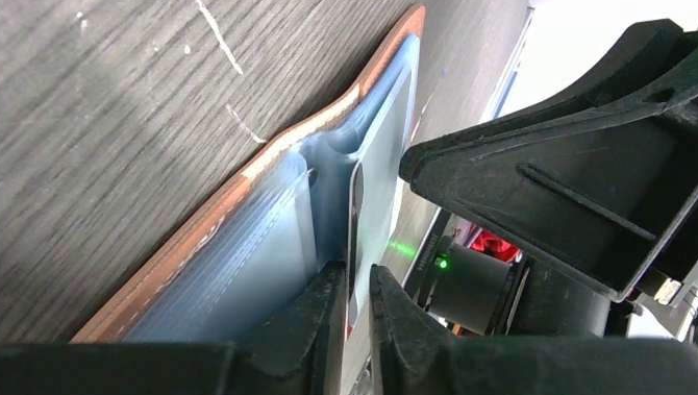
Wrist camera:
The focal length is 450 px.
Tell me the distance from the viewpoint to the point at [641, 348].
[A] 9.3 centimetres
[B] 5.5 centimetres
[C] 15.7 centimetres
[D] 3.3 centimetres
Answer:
[D]
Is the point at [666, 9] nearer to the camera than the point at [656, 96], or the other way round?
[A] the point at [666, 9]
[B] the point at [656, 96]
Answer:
[B]
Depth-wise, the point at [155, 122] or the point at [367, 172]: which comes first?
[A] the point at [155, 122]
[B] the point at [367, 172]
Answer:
[A]
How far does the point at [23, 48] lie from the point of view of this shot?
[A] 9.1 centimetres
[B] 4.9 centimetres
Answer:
[B]
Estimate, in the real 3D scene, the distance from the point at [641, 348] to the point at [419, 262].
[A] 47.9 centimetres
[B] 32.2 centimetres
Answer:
[B]
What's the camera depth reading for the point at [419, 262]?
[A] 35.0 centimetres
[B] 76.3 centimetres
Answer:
[A]
